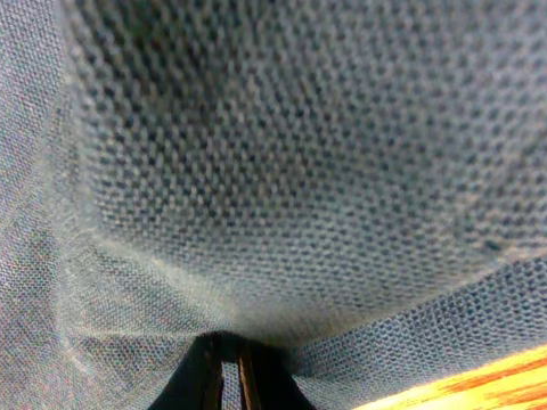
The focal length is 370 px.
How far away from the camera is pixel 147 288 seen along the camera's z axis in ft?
0.270

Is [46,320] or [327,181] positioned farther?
[46,320]

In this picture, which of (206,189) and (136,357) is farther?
(136,357)

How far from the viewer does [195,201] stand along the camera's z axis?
6.4cm

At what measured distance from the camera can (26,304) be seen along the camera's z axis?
10.1 centimetres

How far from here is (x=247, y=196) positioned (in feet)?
0.207

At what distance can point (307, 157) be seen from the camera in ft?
0.202

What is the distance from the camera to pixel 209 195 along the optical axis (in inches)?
2.50

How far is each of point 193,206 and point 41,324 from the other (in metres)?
0.075

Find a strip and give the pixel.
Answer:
(516, 370)

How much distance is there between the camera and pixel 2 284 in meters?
0.099

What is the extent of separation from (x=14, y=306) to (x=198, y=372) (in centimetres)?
7.3

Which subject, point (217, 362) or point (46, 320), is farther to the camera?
point (46, 320)

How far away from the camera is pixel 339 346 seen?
0.077 meters

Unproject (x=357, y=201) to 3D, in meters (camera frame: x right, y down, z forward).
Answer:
(0.014, -0.001, 0.063)

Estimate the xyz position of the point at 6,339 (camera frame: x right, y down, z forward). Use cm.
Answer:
(-8.3, 4.2, 10.7)

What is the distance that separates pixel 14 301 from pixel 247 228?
0.272 ft
